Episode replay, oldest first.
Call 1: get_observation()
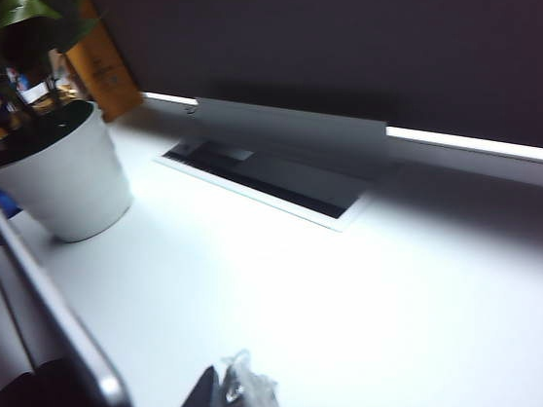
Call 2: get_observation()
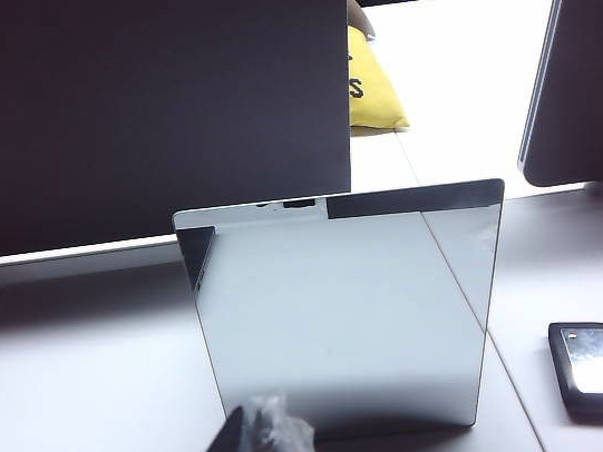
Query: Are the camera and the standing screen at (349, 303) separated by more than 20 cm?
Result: Yes.
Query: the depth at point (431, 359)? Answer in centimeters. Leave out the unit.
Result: 37.5
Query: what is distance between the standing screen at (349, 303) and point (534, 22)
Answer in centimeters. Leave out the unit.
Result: 94.1
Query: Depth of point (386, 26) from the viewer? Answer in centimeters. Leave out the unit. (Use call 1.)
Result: 43.8
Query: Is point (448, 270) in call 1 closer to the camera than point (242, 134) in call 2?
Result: Yes.
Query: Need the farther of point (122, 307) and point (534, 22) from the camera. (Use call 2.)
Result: point (534, 22)
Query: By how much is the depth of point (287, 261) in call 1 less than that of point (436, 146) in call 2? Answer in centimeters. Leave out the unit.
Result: 30.5
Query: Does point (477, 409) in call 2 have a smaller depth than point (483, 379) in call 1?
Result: No.
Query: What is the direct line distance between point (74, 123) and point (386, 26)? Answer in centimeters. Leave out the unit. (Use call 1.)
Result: 40.4
